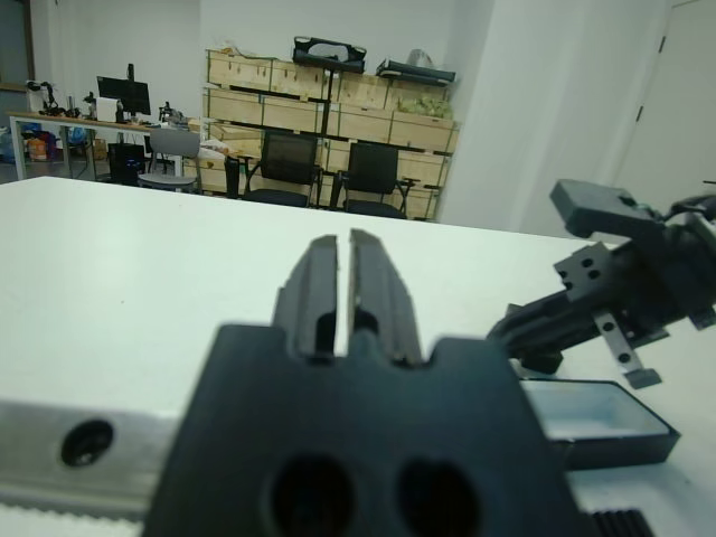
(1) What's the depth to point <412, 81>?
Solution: 279.6 centimetres
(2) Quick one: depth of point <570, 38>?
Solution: 227.7 centimetres
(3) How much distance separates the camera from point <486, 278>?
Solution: 43.8 centimetres
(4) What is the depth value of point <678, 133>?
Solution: 194.8 centimetres
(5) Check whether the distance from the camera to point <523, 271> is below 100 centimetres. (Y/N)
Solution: Y
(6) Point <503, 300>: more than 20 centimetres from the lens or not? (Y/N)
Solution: Y
